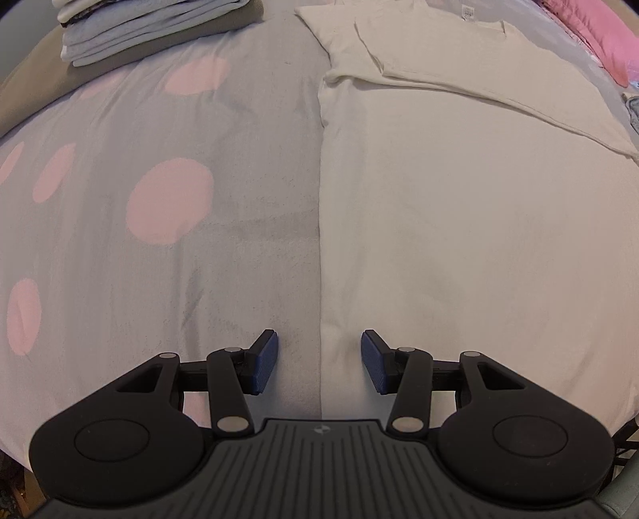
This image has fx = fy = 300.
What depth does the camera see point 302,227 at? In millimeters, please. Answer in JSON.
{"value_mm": 184}
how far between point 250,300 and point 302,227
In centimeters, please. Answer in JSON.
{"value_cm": 5.5}
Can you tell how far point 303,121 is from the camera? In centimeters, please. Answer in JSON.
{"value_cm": 21.0}
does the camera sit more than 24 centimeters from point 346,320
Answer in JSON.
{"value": false}
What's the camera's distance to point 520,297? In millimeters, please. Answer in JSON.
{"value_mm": 172}
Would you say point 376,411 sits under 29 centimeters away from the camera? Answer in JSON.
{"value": true}
